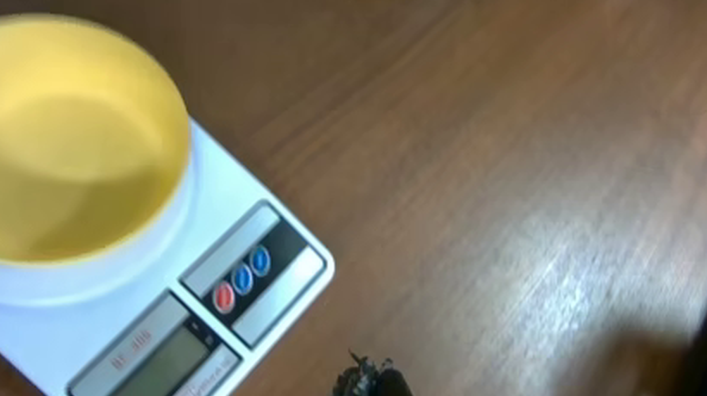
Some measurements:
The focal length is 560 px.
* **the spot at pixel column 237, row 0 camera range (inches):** 15.9
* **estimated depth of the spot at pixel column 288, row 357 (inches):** 13.1
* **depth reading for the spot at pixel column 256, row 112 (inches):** 14.9
